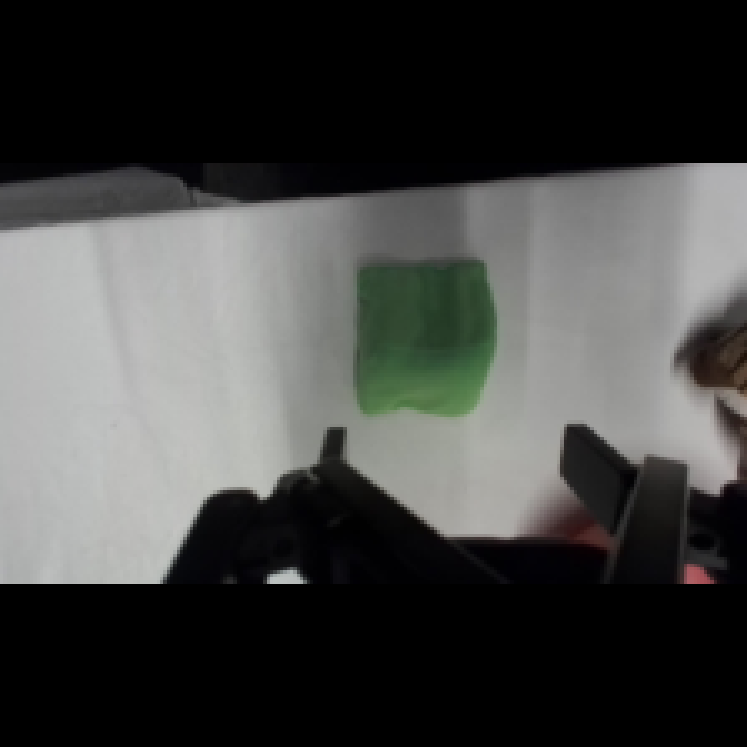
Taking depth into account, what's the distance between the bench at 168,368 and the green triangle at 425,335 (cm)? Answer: 17.4 centimeters
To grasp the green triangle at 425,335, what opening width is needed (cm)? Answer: 7.7 centimeters
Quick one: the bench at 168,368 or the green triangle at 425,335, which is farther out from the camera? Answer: The bench
